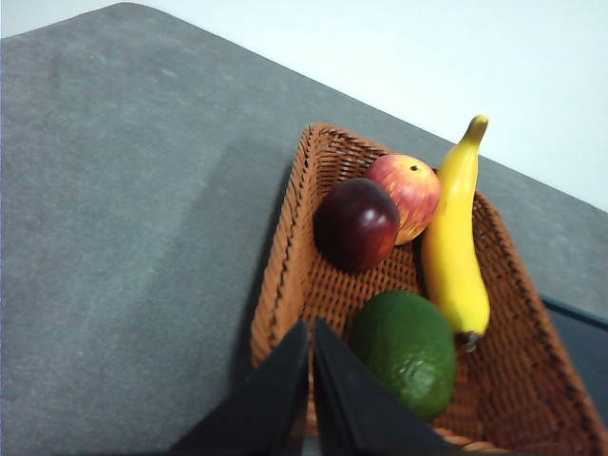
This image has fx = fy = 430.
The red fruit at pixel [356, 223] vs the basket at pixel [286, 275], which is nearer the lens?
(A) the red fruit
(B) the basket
B
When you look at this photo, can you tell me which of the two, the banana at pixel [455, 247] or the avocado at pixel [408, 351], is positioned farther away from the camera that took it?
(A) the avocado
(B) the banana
B
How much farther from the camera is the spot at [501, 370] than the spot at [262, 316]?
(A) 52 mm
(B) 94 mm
B
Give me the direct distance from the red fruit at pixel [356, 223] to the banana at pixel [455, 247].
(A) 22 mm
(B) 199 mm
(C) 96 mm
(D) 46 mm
C
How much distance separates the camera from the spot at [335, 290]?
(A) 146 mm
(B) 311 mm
B
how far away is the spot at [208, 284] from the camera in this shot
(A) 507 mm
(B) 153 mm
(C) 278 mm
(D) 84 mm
C
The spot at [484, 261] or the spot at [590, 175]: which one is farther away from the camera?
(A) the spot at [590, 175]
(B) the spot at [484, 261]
A
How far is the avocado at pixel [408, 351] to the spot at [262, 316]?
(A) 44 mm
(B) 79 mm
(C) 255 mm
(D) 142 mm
B
